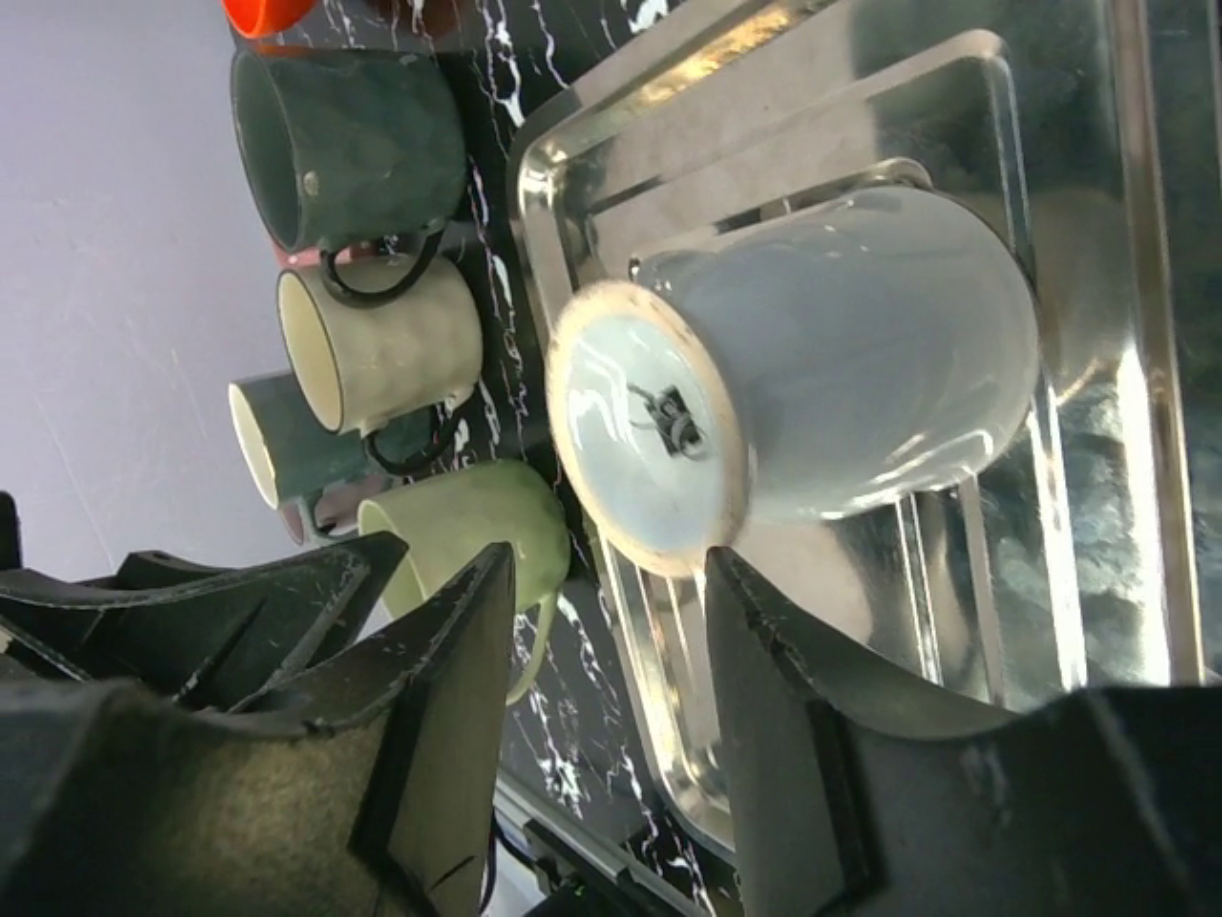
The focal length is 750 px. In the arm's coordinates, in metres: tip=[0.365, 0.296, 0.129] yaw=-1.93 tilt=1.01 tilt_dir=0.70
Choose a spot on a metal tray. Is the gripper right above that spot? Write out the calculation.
Metal tray: at (1020, 587)
Where the gripper would land: (679, 536)
Gap right in the picture: about 0.030 m
Gap up in the picture: about -0.037 m
Picture right, in the arm's axes = (cos(yaw), sin(yaw)) = (cos(-1.93), sin(-1.93)) = (-0.352, -0.936)
Picture up, in the arm's axes = (-sin(yaw), cos(yaw)) = (0.936, -0.352)
Move = gap right * picture right + gap up * picture up = 0.030 * (-0.352, -0.936) + (-0.037) * (0.936, -0.352) = (-0.045, -0.015) m
Goal = tip + move = (0.365, 0.296) + (-0.045, -0.015) = (0.320, 0.281) m
Distance to move = sqrt((-0.045)^2 + (-0.015)^2) = 0.047 m
Lined up (within 0.02 m)? 0.047 >= 0.02, so no
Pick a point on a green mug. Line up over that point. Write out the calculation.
Green mug: at (294, 459)
Where the gripper would land: (679, 536)
Gap right in the picture: about -0.334 m
Gap up in the picture: about -0.101 m (as if seen from straight overhead; perspective puts the point's pixel above the landing spot)
Picture right, in the arm's axes = (cos(yaw), sin(yaw)) = (cos(-1.93), sin(-1.93)) = (-0.352, -0.936)
Picture up, in the arm's axes = (-sin(yaw), cos(yaw)) = (0.936, -0.352)
Move = gap right * picture right + gap up * picture up = -0.334 * (-0.352, -0.936) + (-0.101) * (0.936, -0.352) = (0.023, 0.348) m
Goal = tip + move = (0.365, 0.296) + (0.023, 0.348) = (0.388, 0.644) m
Distance to move = sqrt(0.023^2 + 0.348^2) = 0.349 m
Lined up before moving (within 0.02 m)? 0.349 >= 0.02, so no
